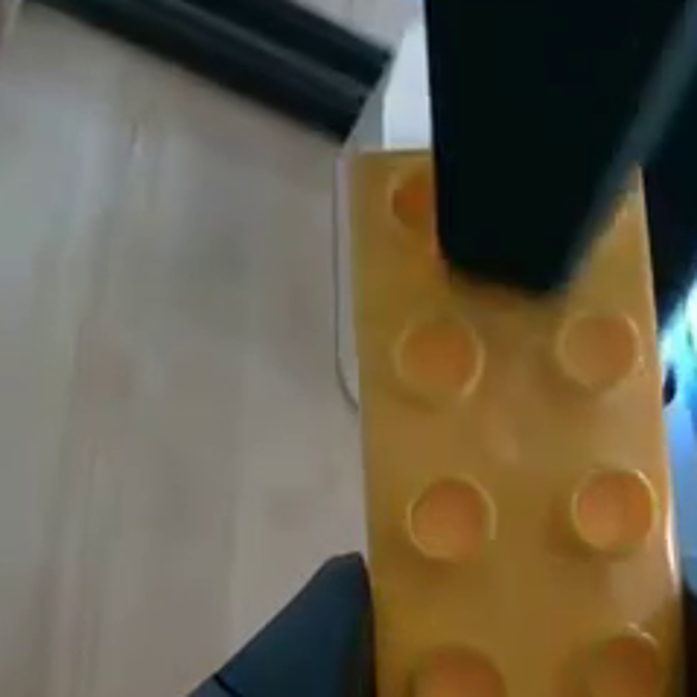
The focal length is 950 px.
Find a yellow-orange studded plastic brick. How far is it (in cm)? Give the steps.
Location: (511, 380)
Endpoints: (366, 461), (663, 444)
Apparent span = √((663 − 366)² + (461 − 444)²) = 297 px
Actual span ≈ 2.9 cm
Distance from the camera = focal length × actual span ÷ apparent span = 950 × 2.9 ÷ 297 = 9.3 cm
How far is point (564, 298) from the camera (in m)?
0.10
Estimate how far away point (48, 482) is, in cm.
33.6
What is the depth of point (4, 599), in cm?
30.8
